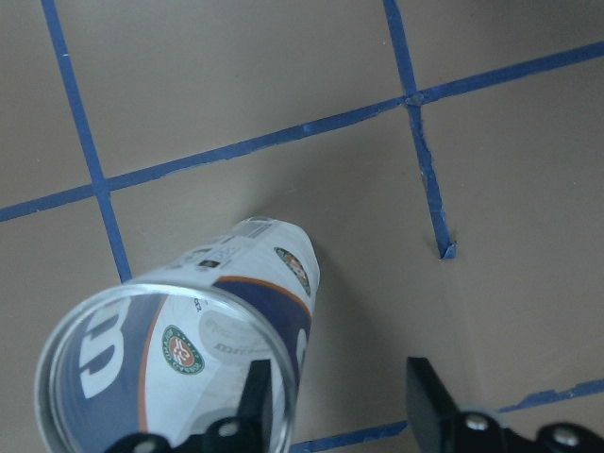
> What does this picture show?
An open, see-through tube with a white, blue and orange label is on a plain grey surface marked with lines of tape.
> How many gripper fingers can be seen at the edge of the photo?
Two
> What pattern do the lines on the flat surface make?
A grid
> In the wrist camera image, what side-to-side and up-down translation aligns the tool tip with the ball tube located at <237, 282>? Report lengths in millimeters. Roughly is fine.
Left 40 mm, then up 33 mm
